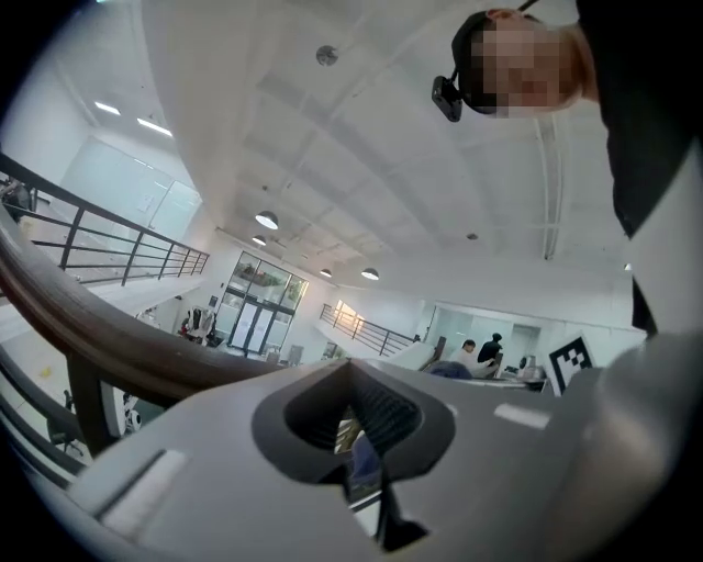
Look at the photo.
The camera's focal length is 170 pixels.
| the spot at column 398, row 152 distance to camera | 2.2 m |
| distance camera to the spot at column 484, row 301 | 3.1 m |
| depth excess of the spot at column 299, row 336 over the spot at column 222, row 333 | 1.8 m |
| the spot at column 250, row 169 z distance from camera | 3.3 m |
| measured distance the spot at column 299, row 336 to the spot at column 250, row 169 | 7.0 m |
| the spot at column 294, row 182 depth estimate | 3.6 m |
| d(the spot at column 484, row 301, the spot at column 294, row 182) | 5.2 m |
